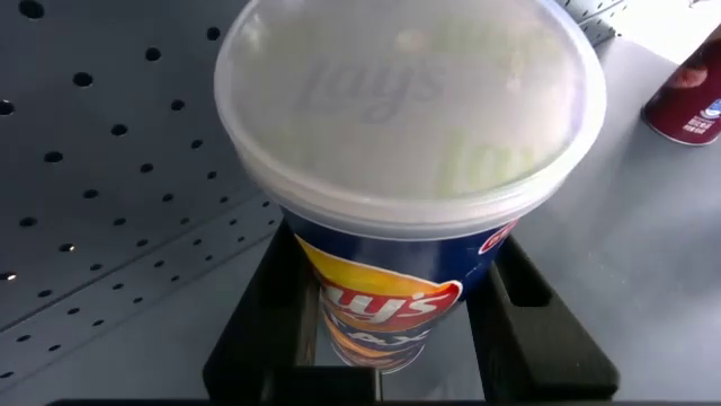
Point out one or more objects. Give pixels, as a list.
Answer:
- blue can (407, 169)

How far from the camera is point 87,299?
0.742 feet

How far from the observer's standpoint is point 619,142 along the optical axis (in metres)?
0.347

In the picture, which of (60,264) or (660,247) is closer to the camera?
(60,264)

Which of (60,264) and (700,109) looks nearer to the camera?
(60,264)

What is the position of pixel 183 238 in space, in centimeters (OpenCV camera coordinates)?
(-11.9, 1.8, 24.3)

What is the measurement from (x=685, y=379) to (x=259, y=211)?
29.9 centimetres

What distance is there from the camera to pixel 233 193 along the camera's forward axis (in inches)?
9.60

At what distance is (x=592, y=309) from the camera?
0.833 ft

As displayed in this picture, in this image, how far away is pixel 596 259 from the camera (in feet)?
0.904

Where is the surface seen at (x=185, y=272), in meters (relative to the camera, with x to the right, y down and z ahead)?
(-0.126, 0.043, 0.259)

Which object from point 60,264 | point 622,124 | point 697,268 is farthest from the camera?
point 622,124

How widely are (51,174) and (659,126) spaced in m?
0.463

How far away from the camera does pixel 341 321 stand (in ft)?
0.339

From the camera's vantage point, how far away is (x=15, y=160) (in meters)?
0.156

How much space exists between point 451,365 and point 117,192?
0.721 feet

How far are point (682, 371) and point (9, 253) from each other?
1.282ft

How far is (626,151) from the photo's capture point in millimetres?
341
